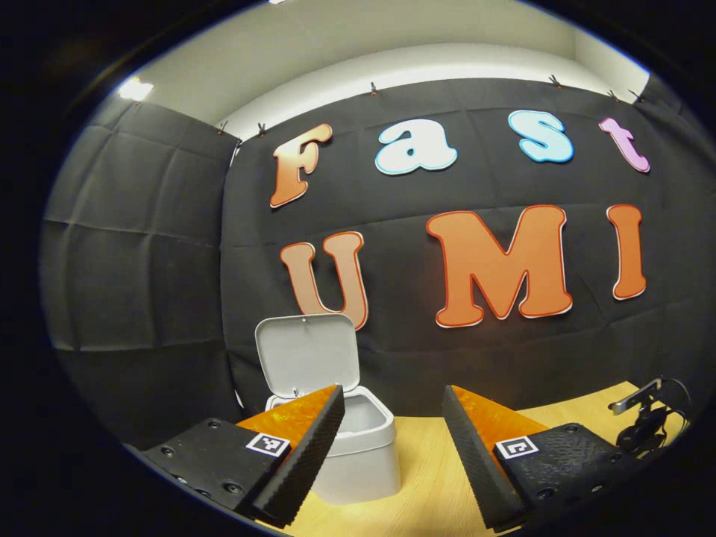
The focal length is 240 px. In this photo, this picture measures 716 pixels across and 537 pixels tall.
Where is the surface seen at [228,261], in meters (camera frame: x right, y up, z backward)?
(-0.539, 0.034, -0.889)

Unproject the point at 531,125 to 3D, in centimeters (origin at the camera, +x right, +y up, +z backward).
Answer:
(49.6, 50.2, -45.0)

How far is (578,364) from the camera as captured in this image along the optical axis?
1.377 ft

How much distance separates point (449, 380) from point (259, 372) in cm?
70.2

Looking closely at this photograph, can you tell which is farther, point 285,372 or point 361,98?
point 361,98

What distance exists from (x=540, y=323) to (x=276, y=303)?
0.856 metres

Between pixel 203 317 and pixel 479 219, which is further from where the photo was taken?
pixel 203 317

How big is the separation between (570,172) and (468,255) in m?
0.429

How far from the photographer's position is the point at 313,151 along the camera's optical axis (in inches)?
31.80

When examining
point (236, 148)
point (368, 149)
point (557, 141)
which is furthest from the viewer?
point (236, 148)

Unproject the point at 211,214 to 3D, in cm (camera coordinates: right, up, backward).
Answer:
(-65.0, 26.4, -88.2)

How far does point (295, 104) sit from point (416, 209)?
102.0 cm

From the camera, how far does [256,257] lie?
865 mm

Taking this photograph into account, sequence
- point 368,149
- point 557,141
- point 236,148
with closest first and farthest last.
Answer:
point 557,141 → point 368,149 → point 236,148

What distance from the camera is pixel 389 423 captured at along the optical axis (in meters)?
0.323

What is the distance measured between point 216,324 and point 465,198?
1.007 metres

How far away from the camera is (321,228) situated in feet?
2.472

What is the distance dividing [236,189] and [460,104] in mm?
984

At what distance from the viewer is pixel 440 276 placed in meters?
0.595

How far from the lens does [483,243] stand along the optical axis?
53.9cm

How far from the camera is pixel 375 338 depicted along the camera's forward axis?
67.9 centimetres

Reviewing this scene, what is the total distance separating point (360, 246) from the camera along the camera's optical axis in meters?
0.678

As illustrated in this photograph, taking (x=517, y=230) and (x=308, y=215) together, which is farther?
(x=308, y=215)
